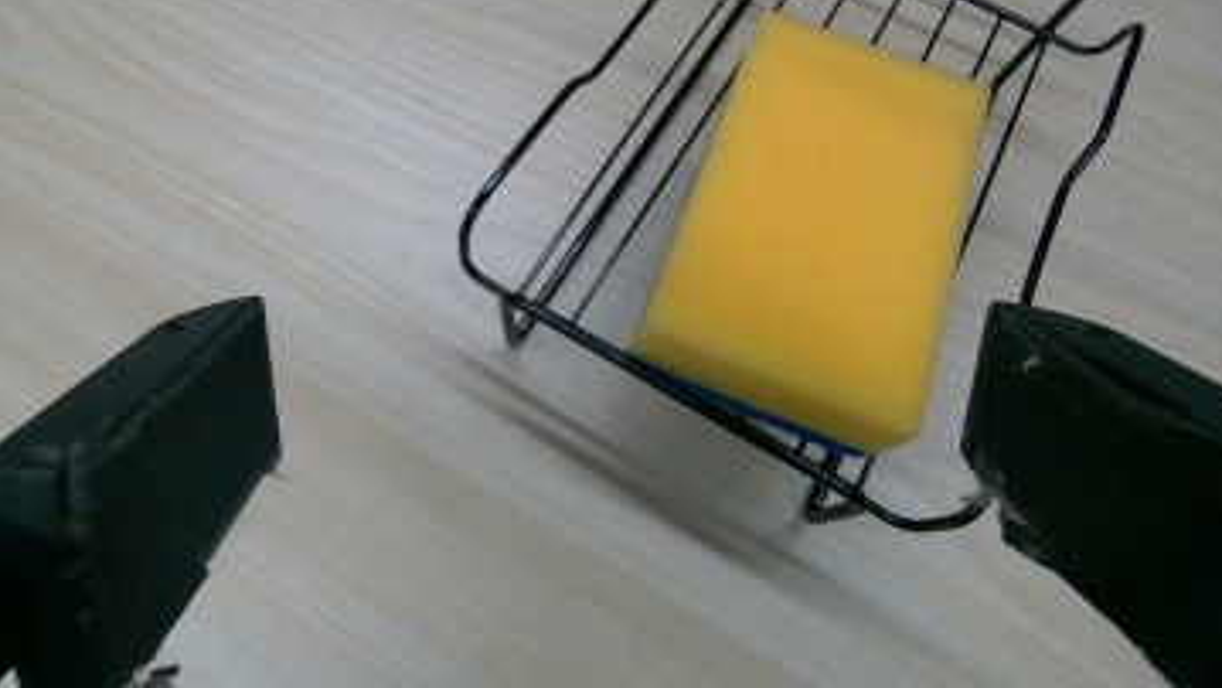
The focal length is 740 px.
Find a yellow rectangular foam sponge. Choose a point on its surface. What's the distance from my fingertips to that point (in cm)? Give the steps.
Where the fingertips would meet: pixel (608, 335), depth ≈ 11.2 cm
Yellow rectangular foam sponge: pixel (805, 284), depth ≈ 18.3 cm
Forward = object depth - fingertip depth = 18.3 - 11.2 = 7.1 cm
Right of the fingertips ≈ 5.5 cm
Down from the fingertips ≈ -0.7 cm
Distance = √(forward² + right² + down²) = √(7.1² + 5.5² + (-0.7)²) = 9.0 cm
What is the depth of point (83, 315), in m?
0.245
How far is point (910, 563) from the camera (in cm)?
22.1
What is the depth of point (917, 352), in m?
0.178
